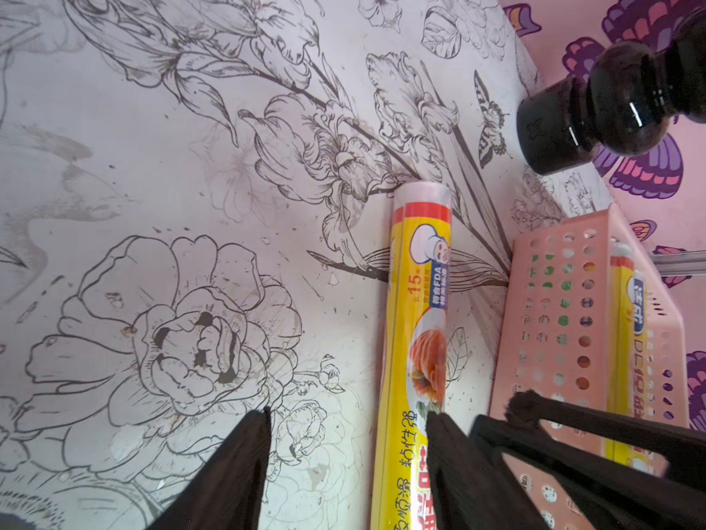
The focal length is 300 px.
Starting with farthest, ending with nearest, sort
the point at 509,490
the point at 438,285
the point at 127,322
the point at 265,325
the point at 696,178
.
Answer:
1. the point at 696,178
2. the point at 438,285
3. the point at 265,325
4. the point at 127,322
5. the point at 509,490

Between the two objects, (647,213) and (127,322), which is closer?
(127,322)

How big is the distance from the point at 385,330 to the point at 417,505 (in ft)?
0.29

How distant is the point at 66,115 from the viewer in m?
0.12

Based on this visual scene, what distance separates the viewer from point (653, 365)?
0.35 metres

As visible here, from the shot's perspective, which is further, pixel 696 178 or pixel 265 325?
pixel 696 178

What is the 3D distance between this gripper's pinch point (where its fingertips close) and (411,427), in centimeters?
8.5

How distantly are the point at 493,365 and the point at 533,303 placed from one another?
63 mm

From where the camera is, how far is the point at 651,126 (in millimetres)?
273

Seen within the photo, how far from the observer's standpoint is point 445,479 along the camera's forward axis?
0.269ft

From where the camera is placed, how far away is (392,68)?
234 millimetres

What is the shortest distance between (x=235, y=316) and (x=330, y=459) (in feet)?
0.32

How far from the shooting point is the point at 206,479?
0.07 meters

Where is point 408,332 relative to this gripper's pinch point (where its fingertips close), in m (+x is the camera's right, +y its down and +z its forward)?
(0.033, -0.012, 0.080)

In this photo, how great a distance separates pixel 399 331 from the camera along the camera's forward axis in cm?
17.8

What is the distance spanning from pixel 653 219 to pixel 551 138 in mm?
434

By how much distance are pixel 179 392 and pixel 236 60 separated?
16.4 cm

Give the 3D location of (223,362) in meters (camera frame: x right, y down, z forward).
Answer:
(-0.064, 0.045, 0.146)

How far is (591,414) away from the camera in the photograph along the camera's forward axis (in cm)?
14.6

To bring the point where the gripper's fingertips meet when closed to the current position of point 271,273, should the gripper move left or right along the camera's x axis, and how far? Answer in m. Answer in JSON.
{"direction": "left", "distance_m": 0.044}

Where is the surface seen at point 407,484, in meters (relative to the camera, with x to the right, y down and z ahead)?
(0.029, 0.110, 0.162)

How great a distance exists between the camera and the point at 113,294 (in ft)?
0.41

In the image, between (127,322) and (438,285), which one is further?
(438,285)

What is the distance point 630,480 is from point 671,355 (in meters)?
0.37

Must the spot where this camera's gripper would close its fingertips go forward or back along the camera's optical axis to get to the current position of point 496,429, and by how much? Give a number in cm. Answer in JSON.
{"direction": "forward", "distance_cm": 3.5}

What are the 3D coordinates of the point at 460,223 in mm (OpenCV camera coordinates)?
(96, -35, 266)

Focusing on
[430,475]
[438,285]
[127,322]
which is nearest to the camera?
[430,475]
